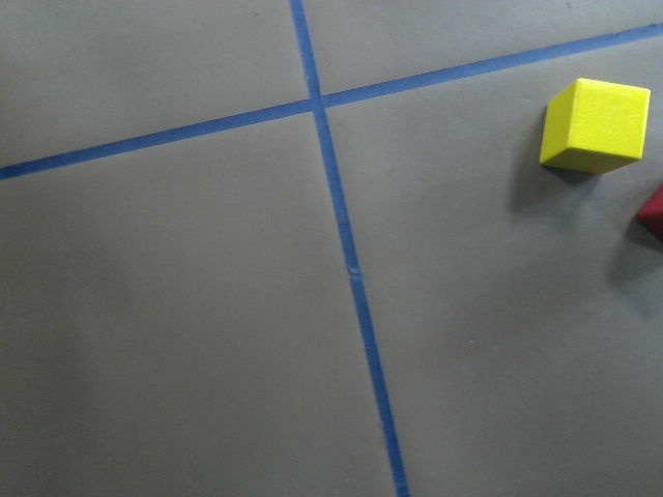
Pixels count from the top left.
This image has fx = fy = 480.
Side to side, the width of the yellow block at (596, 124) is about 6.8 centimetres.
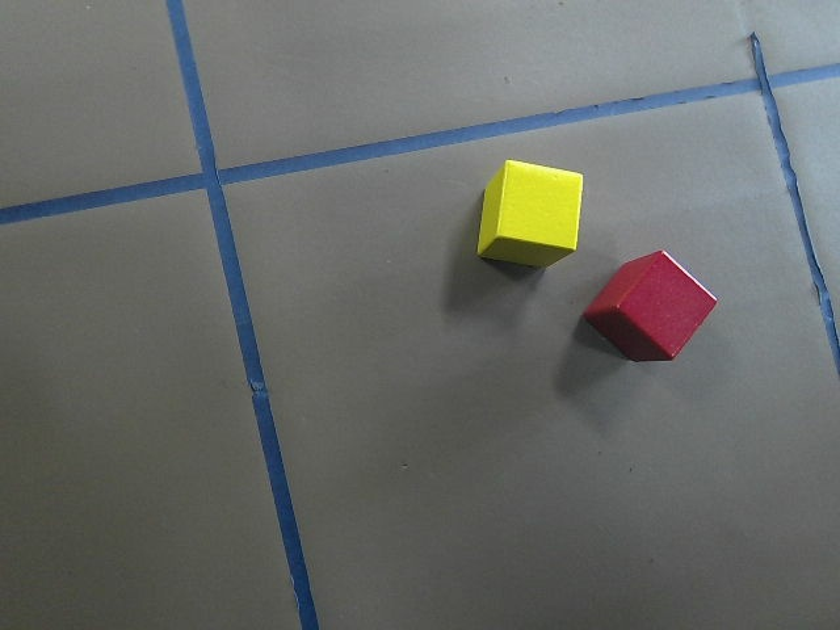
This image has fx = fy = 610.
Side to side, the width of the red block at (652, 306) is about 6.6 centimetres.
